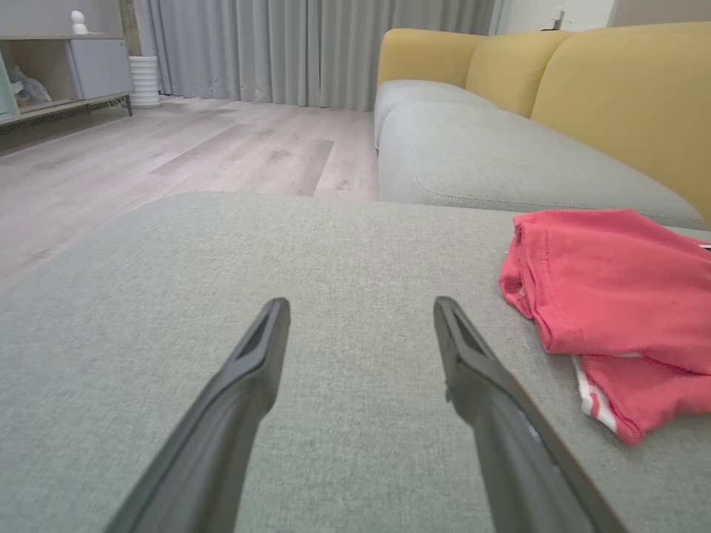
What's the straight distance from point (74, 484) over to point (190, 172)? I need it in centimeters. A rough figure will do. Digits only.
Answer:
168
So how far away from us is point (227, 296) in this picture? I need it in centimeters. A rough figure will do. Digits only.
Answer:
25
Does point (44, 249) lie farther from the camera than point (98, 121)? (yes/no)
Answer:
No.
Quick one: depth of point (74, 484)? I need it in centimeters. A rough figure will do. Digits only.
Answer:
14
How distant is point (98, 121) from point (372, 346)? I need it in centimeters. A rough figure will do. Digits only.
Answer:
294
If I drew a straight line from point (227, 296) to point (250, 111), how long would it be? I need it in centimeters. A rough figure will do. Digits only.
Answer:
321
